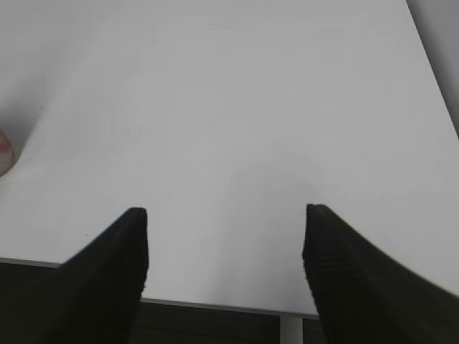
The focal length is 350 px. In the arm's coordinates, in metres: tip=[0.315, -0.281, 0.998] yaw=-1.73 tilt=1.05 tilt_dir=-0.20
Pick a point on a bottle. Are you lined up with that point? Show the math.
Bottle: at (4, 152)
Going straight down, the gripper lands at: (210, 343)
Error right in the picture ≈ -0.233 m
Error up in the picture ≈ 0.195 m
Picture right, in the arm's axes = (cos(yaw), sin(yaw)) = (cos(-1.73), sin(-1.73)) = (-0.159, -0.987)
Picture up, in the arm's axes = (-sin(yaw), cos(yaw)) = (0.987, -0.159)
Move = error right × picture right + error up × picture up = -0.233 × (-0.159, -0.987) + 0.195 × (0.987, -0.159) = (0.230, 0.199) m
Goal = tip + move = (0.315, -0.281) + (0.230, 0.199) = (0.545, -0.082) m
Distance to move = √(0.230² + 0.199²) = 0.304 m
Lined up (within 0.02 m)? 0.304 ≥ 0.02, so no
